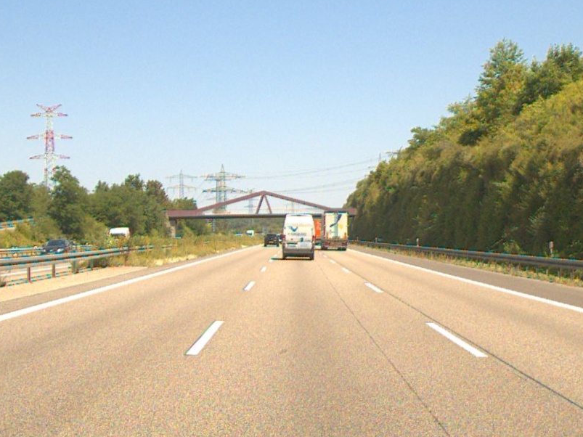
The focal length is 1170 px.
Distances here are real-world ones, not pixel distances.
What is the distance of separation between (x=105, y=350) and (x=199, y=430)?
21.2ft

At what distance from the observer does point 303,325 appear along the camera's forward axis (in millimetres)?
20142

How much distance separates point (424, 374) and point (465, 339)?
4.62 metres

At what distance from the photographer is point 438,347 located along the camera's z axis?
16565 millimetres

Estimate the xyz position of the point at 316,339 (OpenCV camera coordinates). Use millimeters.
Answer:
(371, 1727, 17595)

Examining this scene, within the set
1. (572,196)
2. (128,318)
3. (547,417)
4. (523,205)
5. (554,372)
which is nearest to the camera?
(547,417)

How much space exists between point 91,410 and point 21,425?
919 millimetres

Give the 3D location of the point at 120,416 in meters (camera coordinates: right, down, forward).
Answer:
(-1.44, 1.59, 9.93)

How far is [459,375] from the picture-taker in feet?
42.7

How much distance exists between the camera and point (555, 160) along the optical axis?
58408mm

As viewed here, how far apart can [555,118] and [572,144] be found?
44.2 feet

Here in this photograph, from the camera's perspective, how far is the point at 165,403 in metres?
10.7

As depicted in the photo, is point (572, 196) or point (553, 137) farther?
point (553, 137)

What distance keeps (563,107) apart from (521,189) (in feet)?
19.7

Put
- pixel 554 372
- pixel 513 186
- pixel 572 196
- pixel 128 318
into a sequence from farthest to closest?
pixel 513 186 → pixel 572 196 → pixel 128 318 → pixel 554 372

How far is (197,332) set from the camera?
18.9 meters

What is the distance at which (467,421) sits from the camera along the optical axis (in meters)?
9.73

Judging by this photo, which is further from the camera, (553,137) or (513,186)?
(513,186)

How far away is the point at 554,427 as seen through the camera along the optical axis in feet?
31.0

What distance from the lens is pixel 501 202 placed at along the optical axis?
7061 cm

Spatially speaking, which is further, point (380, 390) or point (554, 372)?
point (554, 372)

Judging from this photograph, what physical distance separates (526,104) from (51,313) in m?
61.5

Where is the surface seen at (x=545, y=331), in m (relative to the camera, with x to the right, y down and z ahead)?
(4.19, 1.78, 19.22)
